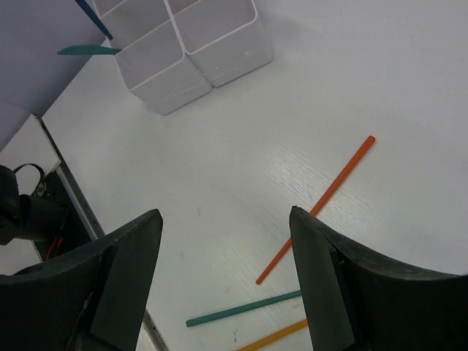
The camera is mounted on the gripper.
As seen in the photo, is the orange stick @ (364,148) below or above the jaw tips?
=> above
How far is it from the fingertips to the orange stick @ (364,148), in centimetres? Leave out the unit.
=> 19.8
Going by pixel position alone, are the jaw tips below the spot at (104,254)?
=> no
